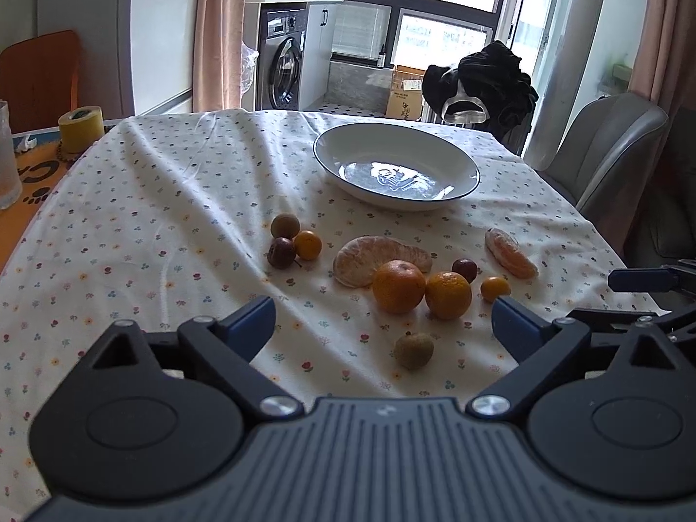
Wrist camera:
If a second camera were placed far out along the first camera's view direction, facing back at it, which object would it see as more distant, the yellow tape roll at (82, 129) or the small brown round fruit at (412, 351)?
Answer: the small brown round fruit
Camera's view: is leftward or rightward the way to push the peeled segment at (355, 266) so it ends up touching the yellow tape roll at (82, 129)?
Answer: leftward
If a zoomed-in crop is centered on the small brown round fruit at (412, 351) and I want it on the yellow tape roll at (82, 129) instead, which way do I slide the crop, left or right?
Answer: left
